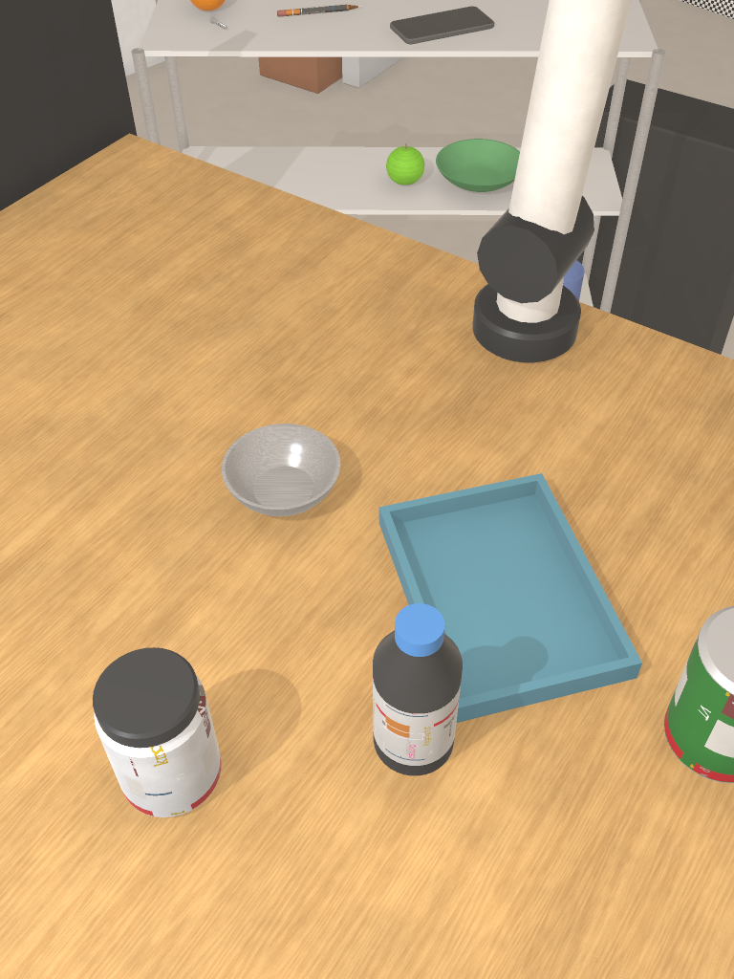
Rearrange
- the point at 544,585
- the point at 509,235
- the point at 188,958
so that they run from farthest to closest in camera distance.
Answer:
1. the point at 509,235
2. the point at 544,585
3. the point at 188,958

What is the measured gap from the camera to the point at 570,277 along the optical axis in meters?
1.917

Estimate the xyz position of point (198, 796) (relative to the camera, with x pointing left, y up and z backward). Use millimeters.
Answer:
(111, -202, -658)

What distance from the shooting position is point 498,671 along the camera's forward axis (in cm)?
73.7

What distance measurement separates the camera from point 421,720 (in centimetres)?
62.9

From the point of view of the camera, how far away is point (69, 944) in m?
0.613

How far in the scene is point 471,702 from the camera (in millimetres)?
700

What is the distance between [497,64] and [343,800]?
3116 millimetres

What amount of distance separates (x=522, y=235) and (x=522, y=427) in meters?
0.170

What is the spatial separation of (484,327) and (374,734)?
443 mm

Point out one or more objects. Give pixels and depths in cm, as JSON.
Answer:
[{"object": "jar", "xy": [157, 731], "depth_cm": 58.9}, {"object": "bowl", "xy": [281, 468], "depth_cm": 87.6}]

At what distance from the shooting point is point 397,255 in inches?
43.16

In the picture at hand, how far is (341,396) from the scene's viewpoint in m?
0.944

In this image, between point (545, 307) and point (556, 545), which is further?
point (545, 307)

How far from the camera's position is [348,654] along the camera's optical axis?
29.58 inches

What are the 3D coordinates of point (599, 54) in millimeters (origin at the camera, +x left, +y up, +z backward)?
(-177, 332, -762)

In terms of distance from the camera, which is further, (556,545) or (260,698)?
(556,545)

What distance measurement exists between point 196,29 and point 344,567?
1.125 m
